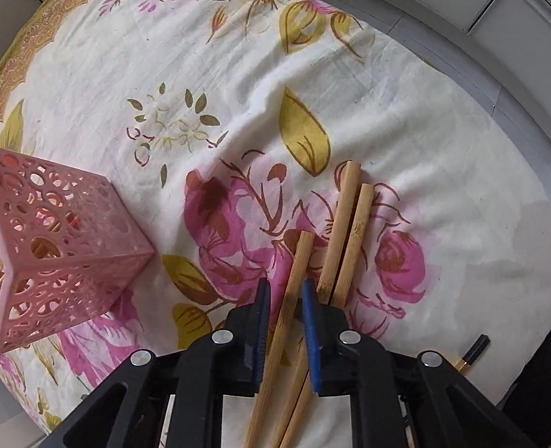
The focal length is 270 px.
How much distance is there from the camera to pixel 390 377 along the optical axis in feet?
0.200

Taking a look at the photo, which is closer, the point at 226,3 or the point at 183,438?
the point at 183,438

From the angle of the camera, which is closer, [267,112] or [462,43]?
[267,112]

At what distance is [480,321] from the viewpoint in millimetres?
122

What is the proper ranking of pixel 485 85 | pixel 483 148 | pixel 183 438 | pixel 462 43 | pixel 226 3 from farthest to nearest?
pixel 485 85 > pixel 462 43 > pixel 226 3 > pixel 483 148 > pixel 183 438

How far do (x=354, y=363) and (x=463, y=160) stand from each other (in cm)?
13.0

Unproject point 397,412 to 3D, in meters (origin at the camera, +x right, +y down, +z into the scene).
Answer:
(0.029, 0.047, 0.048)

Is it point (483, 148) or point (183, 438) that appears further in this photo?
point (483, 148)

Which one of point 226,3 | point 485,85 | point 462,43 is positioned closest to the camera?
point 226,3

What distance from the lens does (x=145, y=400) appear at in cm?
5.3

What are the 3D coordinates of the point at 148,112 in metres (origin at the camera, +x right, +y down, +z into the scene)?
(-0.085, -0.073, 0.151)

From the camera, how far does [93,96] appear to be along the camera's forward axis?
15.9 cm

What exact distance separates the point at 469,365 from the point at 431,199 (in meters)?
0.115

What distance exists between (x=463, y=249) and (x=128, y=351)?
22.8cm

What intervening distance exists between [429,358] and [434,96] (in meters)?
0.144

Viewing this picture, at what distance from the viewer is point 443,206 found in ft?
0.417

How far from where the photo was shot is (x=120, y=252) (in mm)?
115

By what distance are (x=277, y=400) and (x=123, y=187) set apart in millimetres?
166

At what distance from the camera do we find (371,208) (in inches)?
5.23

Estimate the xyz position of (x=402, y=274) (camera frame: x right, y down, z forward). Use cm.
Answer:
(6.9, 2.8, 13.0)

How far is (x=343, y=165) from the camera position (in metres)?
0.135

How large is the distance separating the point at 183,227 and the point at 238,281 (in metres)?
0.043

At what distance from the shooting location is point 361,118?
5.23 inches
